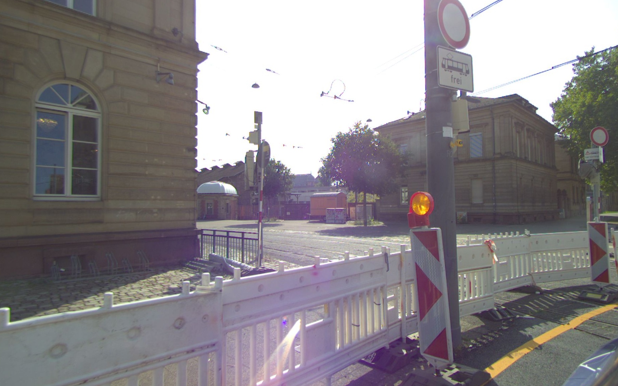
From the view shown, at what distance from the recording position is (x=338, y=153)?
3051cm

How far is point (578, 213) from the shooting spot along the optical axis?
46152mm

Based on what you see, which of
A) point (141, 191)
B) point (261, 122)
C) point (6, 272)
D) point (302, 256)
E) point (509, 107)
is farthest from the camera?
point (509, 107)

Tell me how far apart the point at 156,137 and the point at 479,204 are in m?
28.8

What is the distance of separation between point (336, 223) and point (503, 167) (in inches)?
606

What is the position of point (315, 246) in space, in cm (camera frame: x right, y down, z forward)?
(33, 233, 1613)

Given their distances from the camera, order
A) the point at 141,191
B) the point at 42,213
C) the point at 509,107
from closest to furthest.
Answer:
1. the point at 42,213
2. the point at 141,191
3. the point at 509,107

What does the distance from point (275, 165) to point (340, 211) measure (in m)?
10.2

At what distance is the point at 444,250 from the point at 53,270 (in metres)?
12.3

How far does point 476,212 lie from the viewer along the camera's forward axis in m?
30.9

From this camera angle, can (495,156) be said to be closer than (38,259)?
No

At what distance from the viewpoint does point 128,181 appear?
29.7 feet

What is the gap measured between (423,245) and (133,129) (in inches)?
491

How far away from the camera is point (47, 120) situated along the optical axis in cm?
1013

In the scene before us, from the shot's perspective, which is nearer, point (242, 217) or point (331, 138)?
point (331, 138)

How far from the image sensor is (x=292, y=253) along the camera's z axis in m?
13.6

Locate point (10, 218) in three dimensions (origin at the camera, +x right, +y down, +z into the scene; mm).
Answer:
(-6245, 511, 7413)

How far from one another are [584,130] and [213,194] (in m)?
42.0

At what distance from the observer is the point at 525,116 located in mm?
31712

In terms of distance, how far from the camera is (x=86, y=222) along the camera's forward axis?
8.35 m

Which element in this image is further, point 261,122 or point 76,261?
point 261,122

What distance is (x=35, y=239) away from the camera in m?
7.68

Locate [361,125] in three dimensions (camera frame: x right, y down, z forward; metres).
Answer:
(4.77, -5.92, 32.10)
